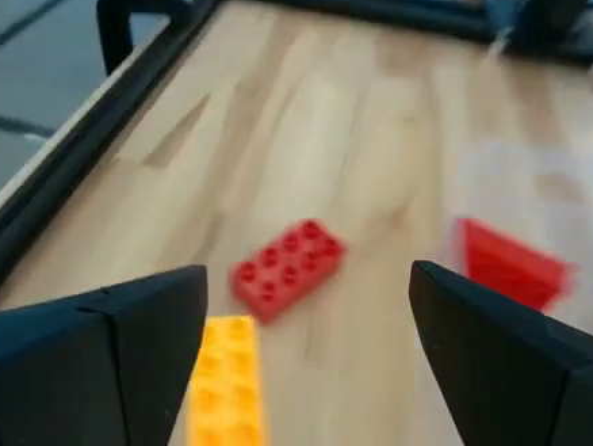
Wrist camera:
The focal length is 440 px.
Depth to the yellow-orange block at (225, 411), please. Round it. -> Its depth is about 19 centimetres.
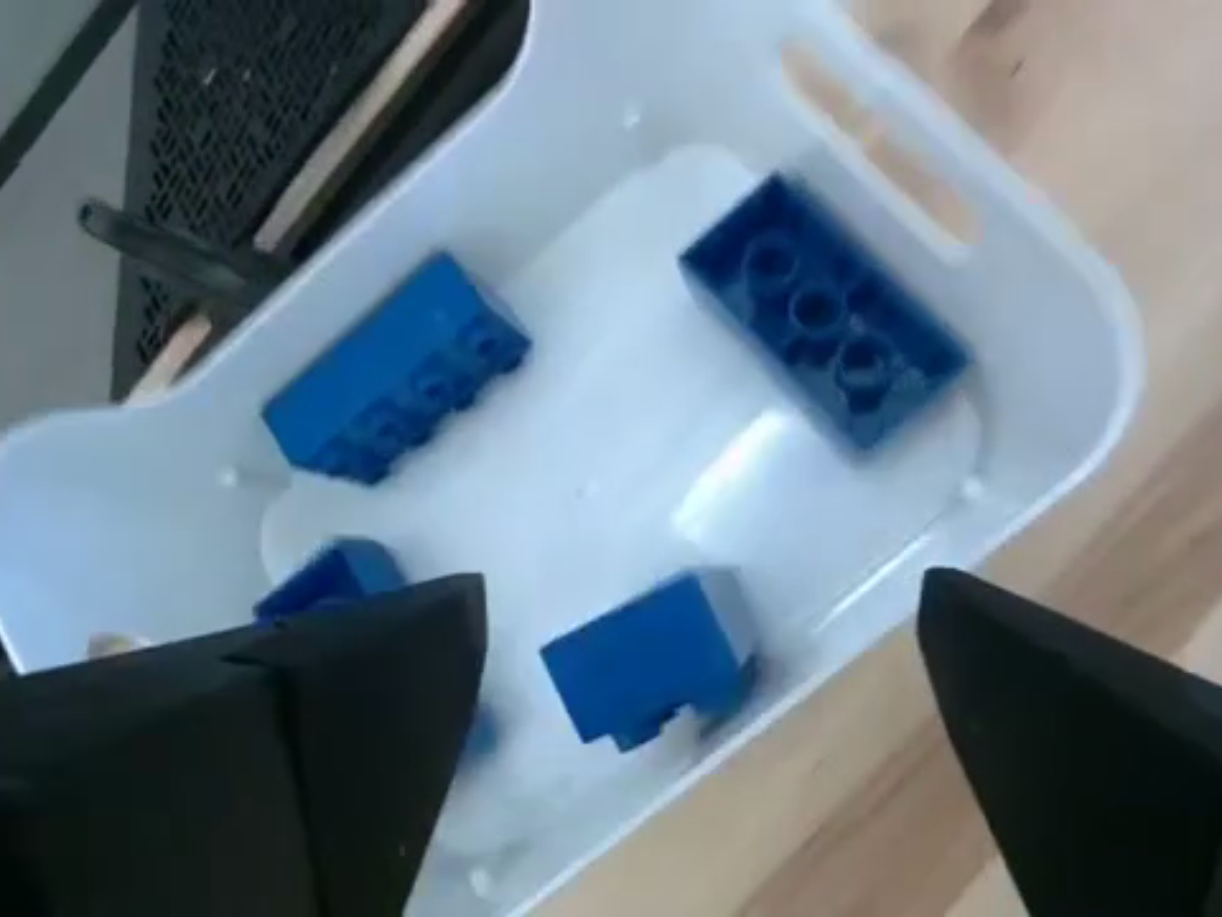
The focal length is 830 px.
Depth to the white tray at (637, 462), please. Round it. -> Its depth is about 22 centimetres.
